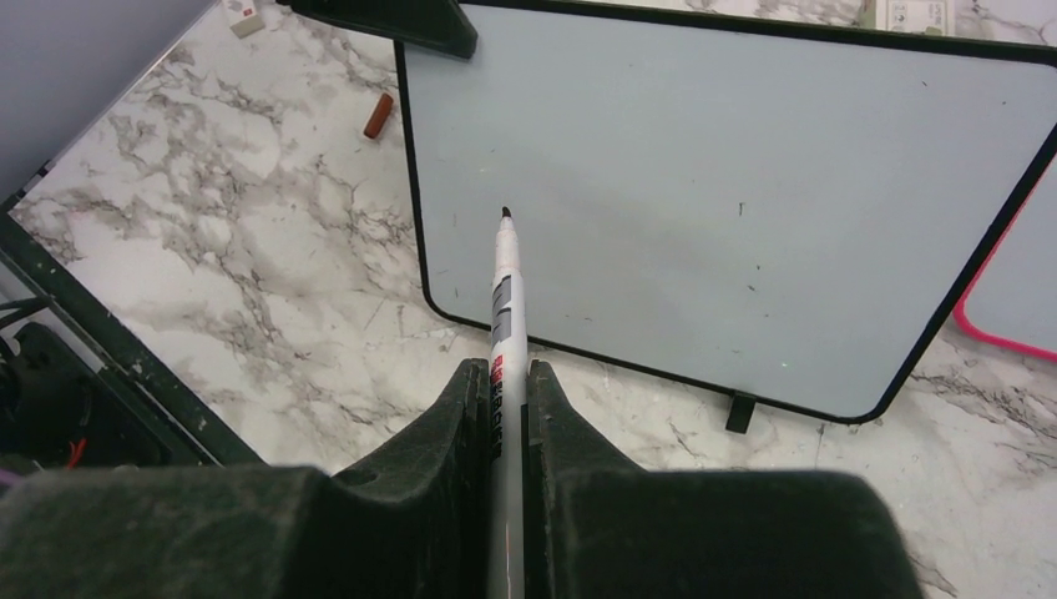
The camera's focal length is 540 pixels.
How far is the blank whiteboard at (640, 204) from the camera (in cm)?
27.6
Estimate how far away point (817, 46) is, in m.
0.22
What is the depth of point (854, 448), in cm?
34.2
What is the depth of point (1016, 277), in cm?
31.1
